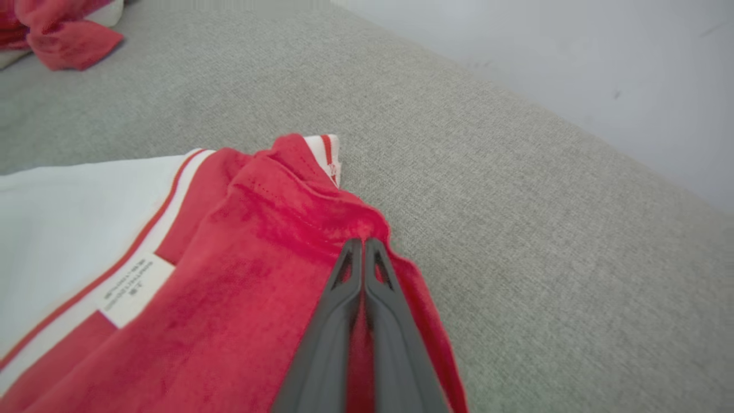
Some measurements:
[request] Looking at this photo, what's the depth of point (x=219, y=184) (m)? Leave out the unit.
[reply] 0.119
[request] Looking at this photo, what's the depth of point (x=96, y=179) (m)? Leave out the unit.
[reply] 0.137
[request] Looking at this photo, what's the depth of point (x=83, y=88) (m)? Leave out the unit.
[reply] 0.177
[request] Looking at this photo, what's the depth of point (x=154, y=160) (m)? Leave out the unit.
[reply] 0.142
